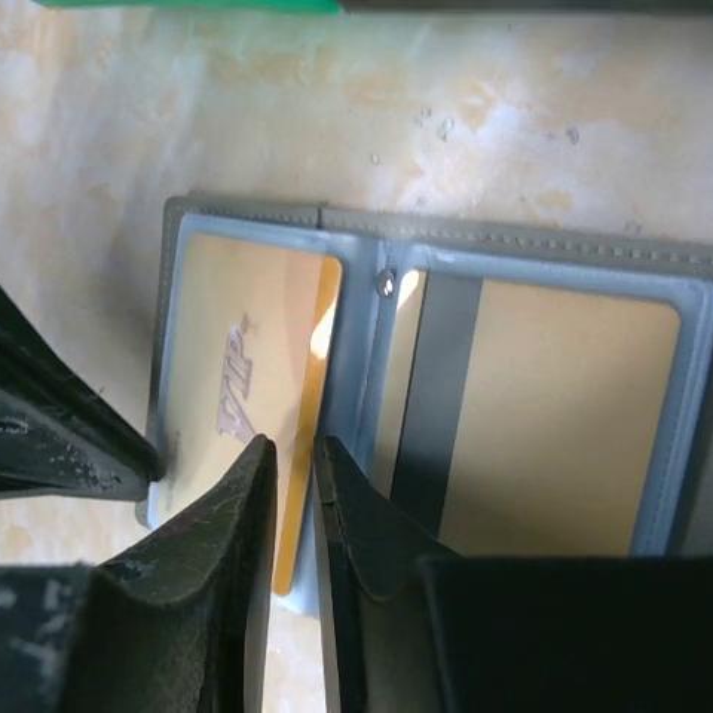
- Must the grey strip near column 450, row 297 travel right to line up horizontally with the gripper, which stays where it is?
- No.
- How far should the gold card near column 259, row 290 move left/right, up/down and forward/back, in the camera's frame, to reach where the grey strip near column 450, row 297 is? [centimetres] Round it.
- 4 centimeters to the right; 0 centimeters down; 2 centimeters back.
